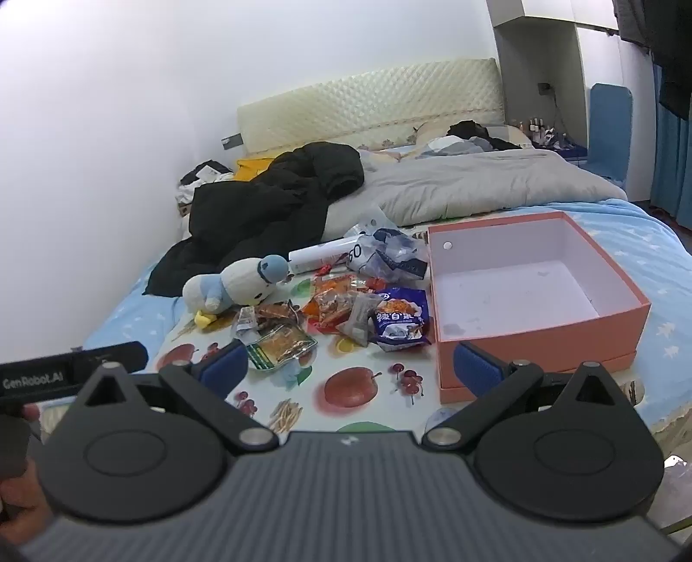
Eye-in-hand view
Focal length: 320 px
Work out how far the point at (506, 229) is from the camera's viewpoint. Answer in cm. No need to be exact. 60 centimeters
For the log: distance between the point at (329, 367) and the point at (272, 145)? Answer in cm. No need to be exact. 190 centimeters
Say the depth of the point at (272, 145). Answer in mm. 2051 millimeters
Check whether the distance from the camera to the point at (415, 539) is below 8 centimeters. yes
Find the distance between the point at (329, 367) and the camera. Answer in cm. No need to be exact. 52 centimeters
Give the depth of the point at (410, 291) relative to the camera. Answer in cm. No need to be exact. 61 centimeters
